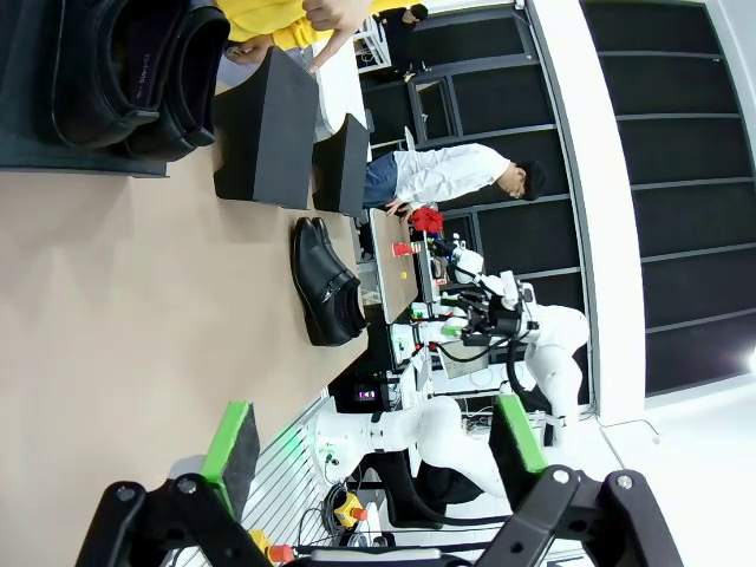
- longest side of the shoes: 0.267 metres
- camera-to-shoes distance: 0.839 metres
